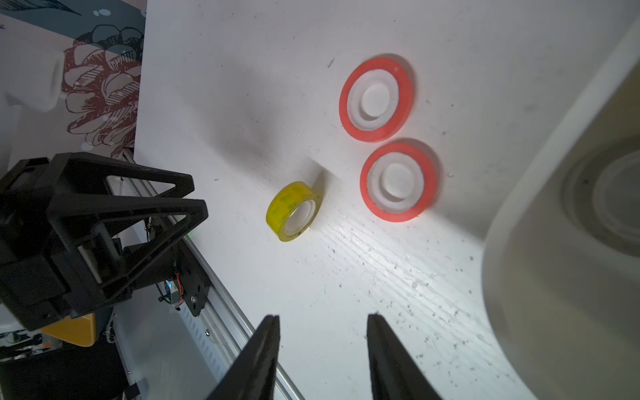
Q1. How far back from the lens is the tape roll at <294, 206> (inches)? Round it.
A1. About 7 in from the camera.

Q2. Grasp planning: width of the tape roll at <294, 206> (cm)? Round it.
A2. About 4 cm, judging by the image.

